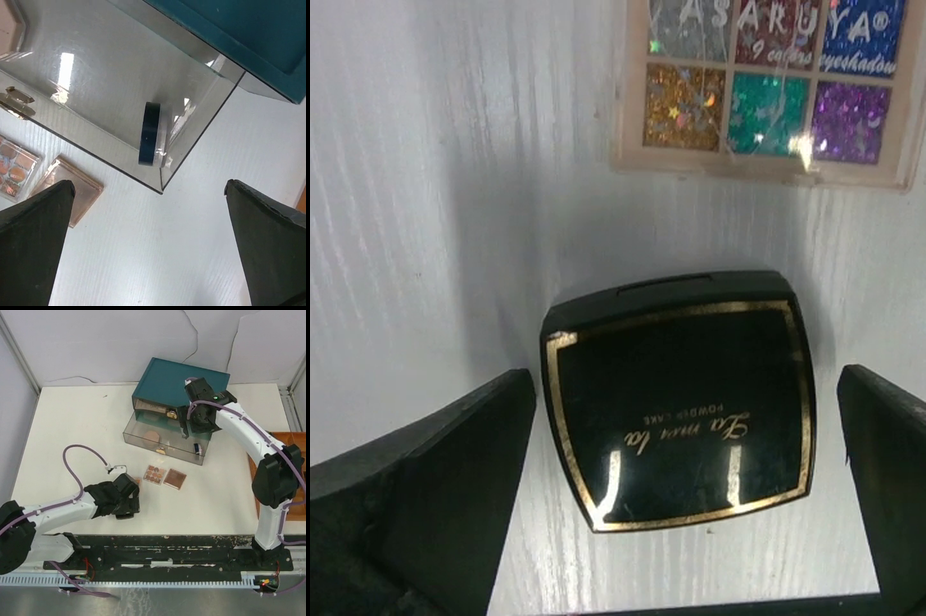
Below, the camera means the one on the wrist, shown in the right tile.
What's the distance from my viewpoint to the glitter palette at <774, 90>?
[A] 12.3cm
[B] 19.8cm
[A]
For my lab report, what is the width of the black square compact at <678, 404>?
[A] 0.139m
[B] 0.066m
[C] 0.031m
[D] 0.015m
[B]
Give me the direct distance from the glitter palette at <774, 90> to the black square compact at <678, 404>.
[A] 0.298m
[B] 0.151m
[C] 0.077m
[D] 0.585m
[C]
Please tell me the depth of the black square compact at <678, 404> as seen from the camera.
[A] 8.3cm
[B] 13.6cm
[B]
